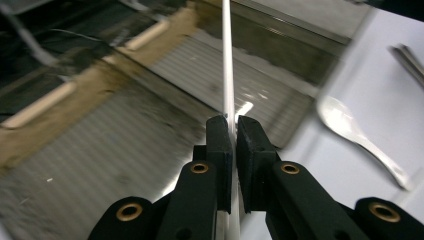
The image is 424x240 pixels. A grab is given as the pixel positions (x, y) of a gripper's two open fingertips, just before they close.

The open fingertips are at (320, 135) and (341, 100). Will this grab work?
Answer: Yes

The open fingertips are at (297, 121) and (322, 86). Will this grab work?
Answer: No

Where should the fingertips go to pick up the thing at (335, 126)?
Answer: [[325, 141], [352, 104]]

